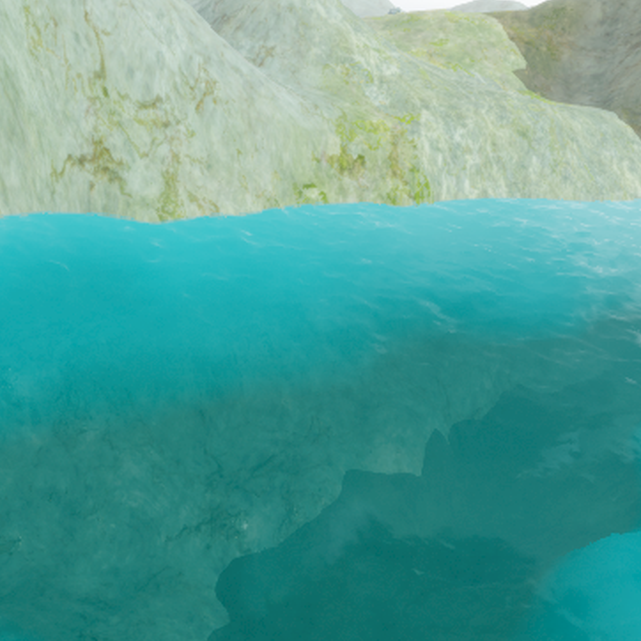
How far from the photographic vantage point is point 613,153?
35648mm

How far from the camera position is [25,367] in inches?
688

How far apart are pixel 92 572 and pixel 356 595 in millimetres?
8036

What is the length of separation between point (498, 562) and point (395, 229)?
49.4ft

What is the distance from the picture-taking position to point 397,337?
2501 centimetres

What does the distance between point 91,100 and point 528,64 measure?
1277 inches

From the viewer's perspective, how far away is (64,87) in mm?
21240

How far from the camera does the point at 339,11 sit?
32.5 meters

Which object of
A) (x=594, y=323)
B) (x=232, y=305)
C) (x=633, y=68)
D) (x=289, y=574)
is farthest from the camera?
(x=633, y=68)

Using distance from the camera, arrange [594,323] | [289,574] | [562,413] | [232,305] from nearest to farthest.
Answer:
[289,574], [232,305], [562,413], [594,323]

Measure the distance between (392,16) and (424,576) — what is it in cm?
4260

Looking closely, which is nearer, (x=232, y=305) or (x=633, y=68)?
(x=232, y=305)

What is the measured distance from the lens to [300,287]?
22.8m

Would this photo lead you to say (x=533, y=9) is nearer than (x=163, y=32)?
No

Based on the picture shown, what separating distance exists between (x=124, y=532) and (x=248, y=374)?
687 centimetres

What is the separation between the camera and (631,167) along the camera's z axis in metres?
35.8

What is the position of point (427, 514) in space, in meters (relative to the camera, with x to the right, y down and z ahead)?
(4.15, 7.57, 21.13)

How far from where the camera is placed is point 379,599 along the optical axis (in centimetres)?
1623

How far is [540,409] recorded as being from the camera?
26.7 m

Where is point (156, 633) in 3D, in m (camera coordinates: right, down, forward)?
(-4.36, 8.30, 13.84)

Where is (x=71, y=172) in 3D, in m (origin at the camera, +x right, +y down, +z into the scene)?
(-8.94, -5.11, 21.27)

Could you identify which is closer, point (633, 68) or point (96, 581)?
point (96, 581)

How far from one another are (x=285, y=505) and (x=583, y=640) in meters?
9.48
